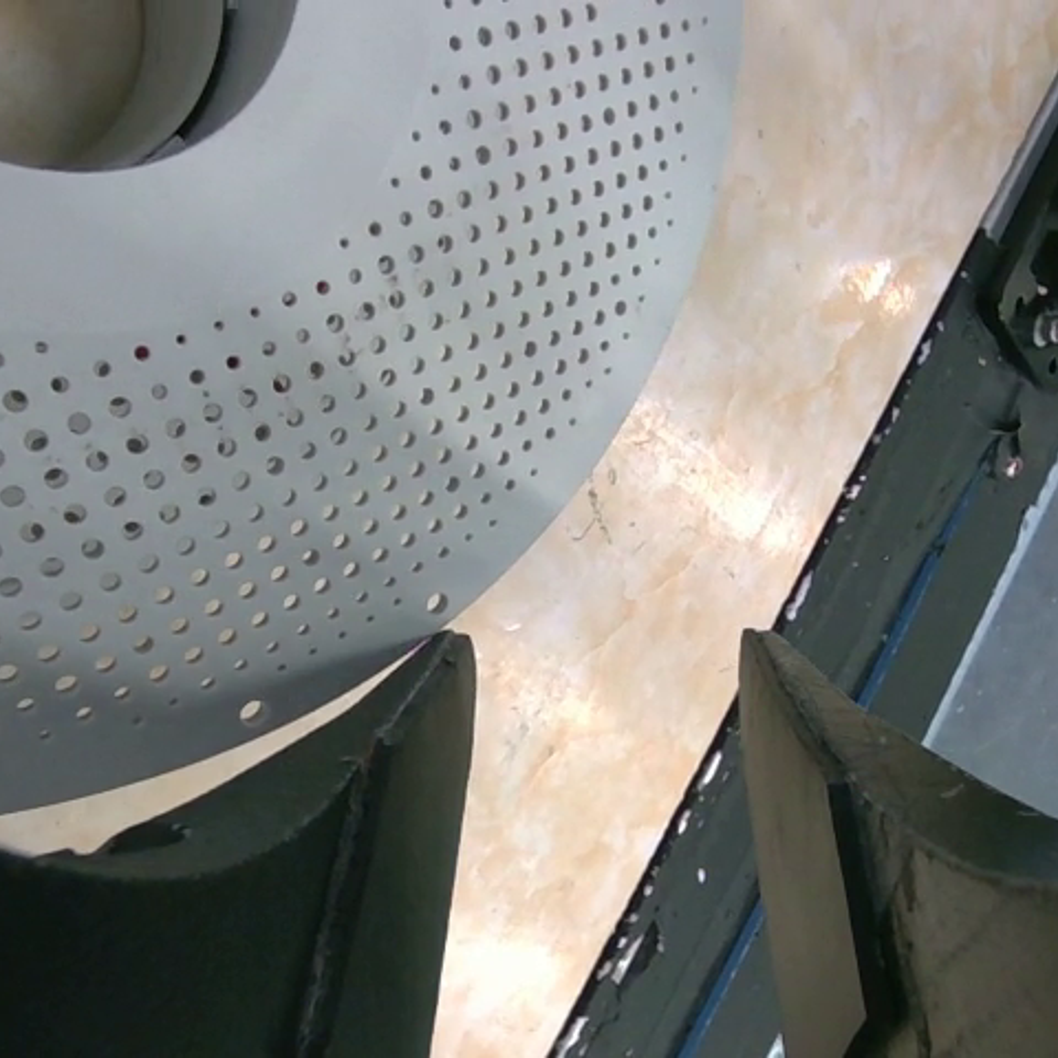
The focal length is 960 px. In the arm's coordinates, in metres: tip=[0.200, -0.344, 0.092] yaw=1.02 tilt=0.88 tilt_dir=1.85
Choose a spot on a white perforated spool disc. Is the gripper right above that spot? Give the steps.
White perforated spool disc: at (126, 430)
Where the gripper would land: (555, 628)
Gap right in the picture ≈ -0.062 m
Gap up in the picture ≈ 0.040 m
Picture right, in the arm's axes = (cos(yaw), sin(yaw)) = (cos(1.02), sin(1.02)) = (0.523, 0.852)
Picture up, in the arm's axes = (-sin(yaw), cos(yaw)) = (-0.852, 0.523)
Move = gap right · picture right + gap up · picture up = -0.062 · (0.523, 0.852) + 0.040 · (-0.852, 0.523) = (-0.067, -0.032) m
Goal = tip + move = (0.200, -0.344) + (-0.067, -0.032) = (0.133, -0.376) m
Length of the move = √((-0.067)² + (-0.032)²) = 0.074 m
Lined up (within 0.02 m)? 0.074 ≥ 0.02, so no
